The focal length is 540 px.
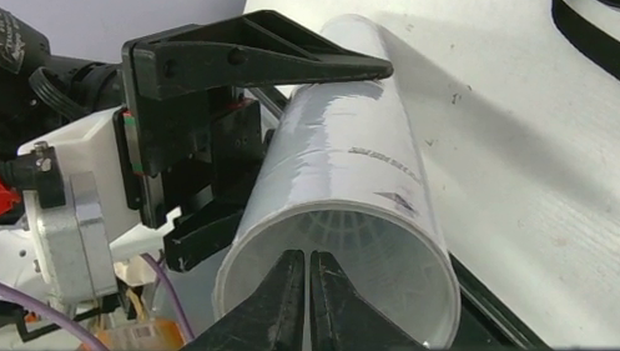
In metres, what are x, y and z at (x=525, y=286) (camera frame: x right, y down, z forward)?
(0.156, 0.081, 0.387)

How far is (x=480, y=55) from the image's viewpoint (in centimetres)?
41.8

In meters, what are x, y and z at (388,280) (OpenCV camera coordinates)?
(0.026, 0.035, 0.179)

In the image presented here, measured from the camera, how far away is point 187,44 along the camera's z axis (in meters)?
0.232

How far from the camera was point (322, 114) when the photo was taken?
21.9cm

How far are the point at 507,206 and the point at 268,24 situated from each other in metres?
0.224

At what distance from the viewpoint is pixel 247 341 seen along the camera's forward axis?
0.268 feet

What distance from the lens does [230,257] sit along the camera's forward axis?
0.479ft

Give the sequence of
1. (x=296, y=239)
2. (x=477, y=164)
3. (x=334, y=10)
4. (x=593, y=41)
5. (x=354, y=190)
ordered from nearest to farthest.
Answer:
(x=354, y=190), (x=296, y=239), (x=593, y=41), (x=477, y=164), (x=334, y=10)

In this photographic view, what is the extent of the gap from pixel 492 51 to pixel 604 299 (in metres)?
0.193

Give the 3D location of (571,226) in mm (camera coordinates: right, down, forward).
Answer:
(176, 35, 359)

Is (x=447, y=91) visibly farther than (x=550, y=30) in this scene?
Yes

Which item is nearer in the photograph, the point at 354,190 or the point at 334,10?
the point at 354,190

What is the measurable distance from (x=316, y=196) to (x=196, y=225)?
0.140 meters

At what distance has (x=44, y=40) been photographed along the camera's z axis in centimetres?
28.4

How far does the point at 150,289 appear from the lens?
0.998m

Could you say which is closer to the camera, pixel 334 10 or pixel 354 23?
pixel 354 23

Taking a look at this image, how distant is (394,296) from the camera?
0.174 meters

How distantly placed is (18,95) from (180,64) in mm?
96

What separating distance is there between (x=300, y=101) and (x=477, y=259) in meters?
0.241

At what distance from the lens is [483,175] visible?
0.417 meters

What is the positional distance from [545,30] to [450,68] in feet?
0.276

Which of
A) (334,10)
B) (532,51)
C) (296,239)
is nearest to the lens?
(296,239)
